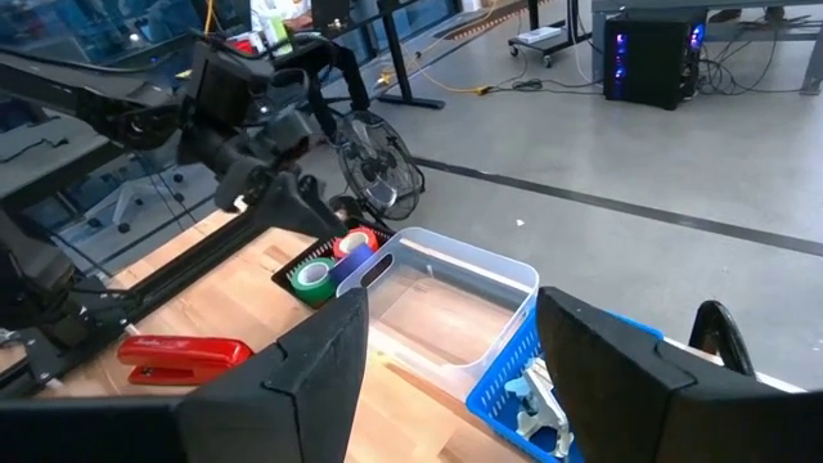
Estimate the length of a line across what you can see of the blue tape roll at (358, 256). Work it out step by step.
Physical span ≈ 6.3 cm
Edge pixels: (332, 278), (368, 247)
Span in the image = sqrt((368 - 332)^2 + (278 - 247)^2) = 48 px
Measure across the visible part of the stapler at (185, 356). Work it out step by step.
Physical span ≈ 6.1 cm
Edge pixels: (185, 337), (185, 385)
Span in the image = 385 - 337 = 48 px
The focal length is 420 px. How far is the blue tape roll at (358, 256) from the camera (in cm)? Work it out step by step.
Depth = focal length * physical span / span in the image = 420 * 6.3 / 48 = 55.1 cm
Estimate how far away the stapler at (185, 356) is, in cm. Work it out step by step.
Depth = focal length * physical span / span in the image = 420 * 6.1 / 48 = 53.4 cm
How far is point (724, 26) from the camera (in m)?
2.499
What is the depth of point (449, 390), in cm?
43.4
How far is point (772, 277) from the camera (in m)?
1.427
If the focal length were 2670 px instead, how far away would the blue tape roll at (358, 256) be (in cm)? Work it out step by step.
Depth = focal length * physical span / span in the image = 2670 * 6.3 / 48 = 350.4 cm
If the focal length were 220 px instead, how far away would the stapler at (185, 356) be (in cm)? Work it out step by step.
Depth = focal length * physical span / span in the image = 220 * 6.1 / 48 = 28.0 cm
